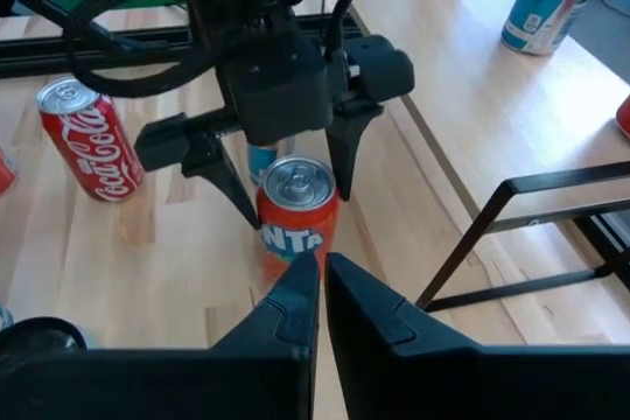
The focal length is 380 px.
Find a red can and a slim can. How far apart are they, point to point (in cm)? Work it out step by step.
Red can: pixel (296, 193), depth ≈ 27.5 cm
Slim can: pixel (540, 21), depth ≈ 31.9 cm
Offset across the image ≈ 25.5 cm
Depth offset = 31.9 - 27.5 = 4.4 cm
Distance = √(offset across the image² + depth offset²) = √(25.5² + 4.4²) = 25.9 cm
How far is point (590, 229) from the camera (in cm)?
39.9
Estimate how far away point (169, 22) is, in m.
0.653
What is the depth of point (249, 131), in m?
0.193
